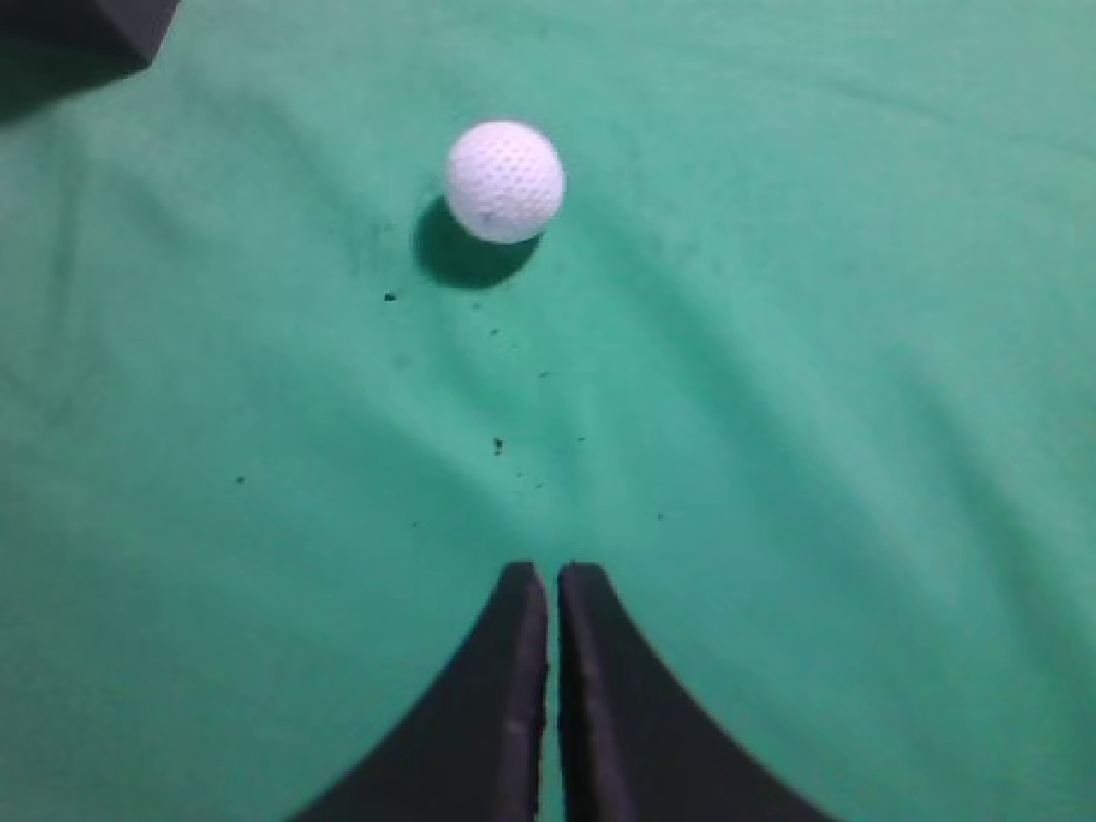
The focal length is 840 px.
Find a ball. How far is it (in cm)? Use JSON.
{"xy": [504, 170], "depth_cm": 26.7}
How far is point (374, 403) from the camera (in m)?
0.28
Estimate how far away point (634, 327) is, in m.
0.29
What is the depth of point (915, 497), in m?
0.27
